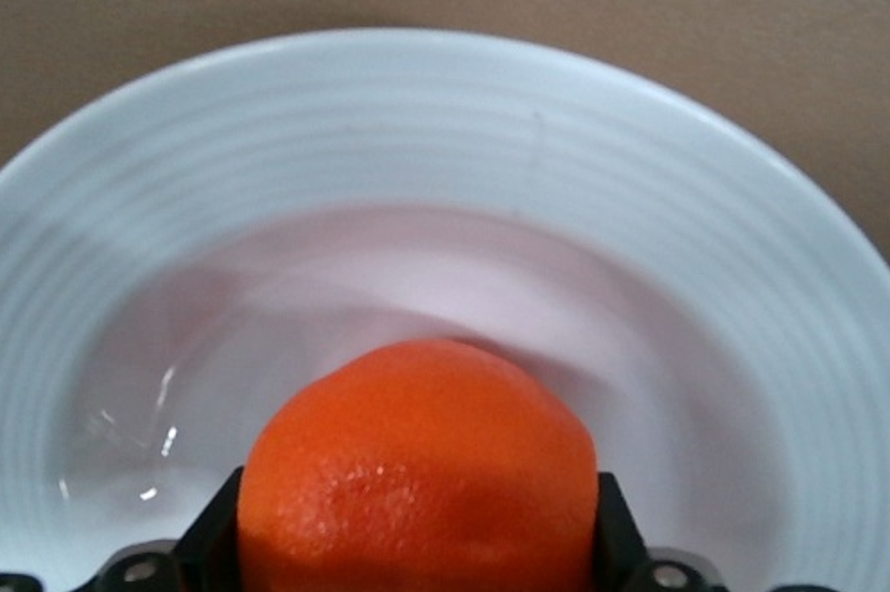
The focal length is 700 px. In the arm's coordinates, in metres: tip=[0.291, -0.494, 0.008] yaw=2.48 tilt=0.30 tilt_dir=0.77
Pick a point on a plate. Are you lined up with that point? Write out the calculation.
Plate: pixel (750, 271)
Where the gripper would land: (429, 486)
Error right in the picture ≈ 0.066 m
Error up in the picture ≈ 0.067 m
Picture right, in the arm's axes = (cos(yaw), sin(yaw)) = (cos(2.48), sin(2.48)) = (-0.789, 0.614)
Picture up, in the arm's axes = (-sin(yaw), cos(yaw)) = (-0.614, -0.789)
Move = error right * picture right + error up * picture up = 0.066 * (-0.789, 0.614) + 0.067 * (-0.614, -0.789) = (-0.093, -0.012) m
New position = tip + move = (0.291, -0.494) + (-0.093, -0.012) = (0.198, -0.506) m
Distance to move = sqrt((-0.093)^2 + (-0.012)^2) = 0.094 m
Lined up (within 0.02 m)? 0.094 >= 0.02, so no
